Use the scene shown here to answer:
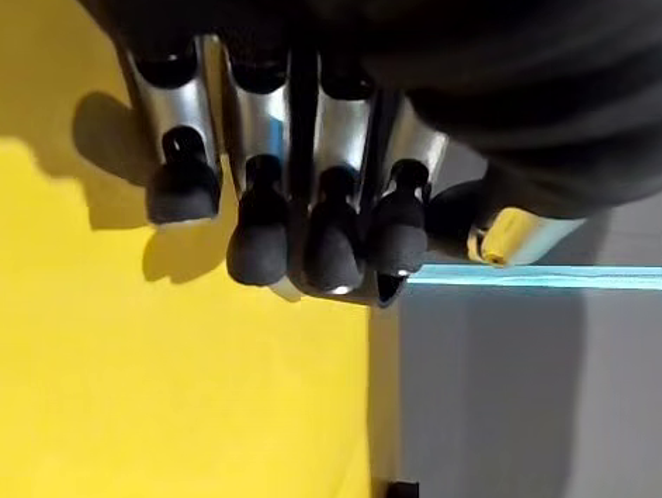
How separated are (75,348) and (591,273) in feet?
2.505

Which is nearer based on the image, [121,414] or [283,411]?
[121,414]

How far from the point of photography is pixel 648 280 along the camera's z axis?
0.688m

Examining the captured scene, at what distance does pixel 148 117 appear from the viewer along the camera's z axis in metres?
0.106

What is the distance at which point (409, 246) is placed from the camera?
0.359 ft

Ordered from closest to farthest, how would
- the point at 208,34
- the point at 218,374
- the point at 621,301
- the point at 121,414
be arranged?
1. the point at 208,34
2. the point at 121,414
3. the point at 218,374
4. the point at 621,301

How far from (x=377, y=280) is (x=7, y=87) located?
0.328 feet

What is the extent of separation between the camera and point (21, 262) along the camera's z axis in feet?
0.263

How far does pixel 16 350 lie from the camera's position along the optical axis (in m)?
0.079

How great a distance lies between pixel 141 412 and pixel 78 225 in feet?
0.162

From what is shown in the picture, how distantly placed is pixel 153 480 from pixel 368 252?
0.280ft

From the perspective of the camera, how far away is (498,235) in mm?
105

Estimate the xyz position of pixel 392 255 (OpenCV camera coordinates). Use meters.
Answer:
(0.015, 0.002, 0.110)

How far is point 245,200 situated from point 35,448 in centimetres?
7.0

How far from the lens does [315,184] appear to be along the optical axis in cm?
11.8

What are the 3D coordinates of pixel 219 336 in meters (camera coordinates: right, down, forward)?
(-0.034, 0.027, 0.132)

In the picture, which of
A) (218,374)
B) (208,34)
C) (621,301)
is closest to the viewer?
(208,34)

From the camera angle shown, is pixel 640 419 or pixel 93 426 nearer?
pixel 93 426

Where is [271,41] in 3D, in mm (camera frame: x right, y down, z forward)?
(-10, -33, 75)

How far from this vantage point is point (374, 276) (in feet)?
0.445

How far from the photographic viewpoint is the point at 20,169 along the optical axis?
3.16 inches

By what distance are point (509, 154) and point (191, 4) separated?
54 millimetres

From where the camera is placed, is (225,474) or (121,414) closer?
(121,414)
